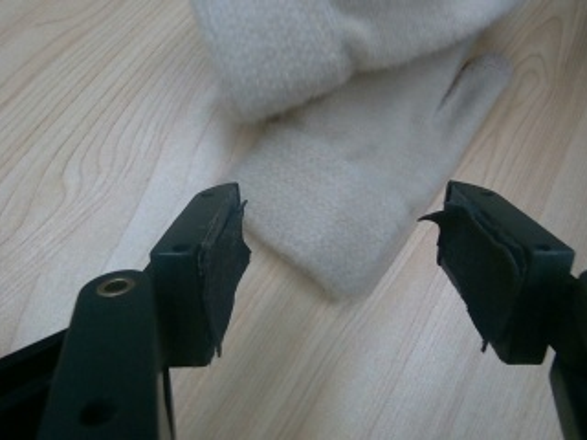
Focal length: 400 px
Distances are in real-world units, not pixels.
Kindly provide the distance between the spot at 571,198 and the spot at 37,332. 25.2 centimetres
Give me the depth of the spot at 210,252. 8.0 centimetres
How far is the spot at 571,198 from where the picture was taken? 19.6 centimetres
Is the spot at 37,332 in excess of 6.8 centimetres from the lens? Yes
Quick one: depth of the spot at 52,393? 5.3 centimetres
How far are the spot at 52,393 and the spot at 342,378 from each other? 12.6 centimetres
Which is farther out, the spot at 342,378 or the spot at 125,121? The spot at 125,121
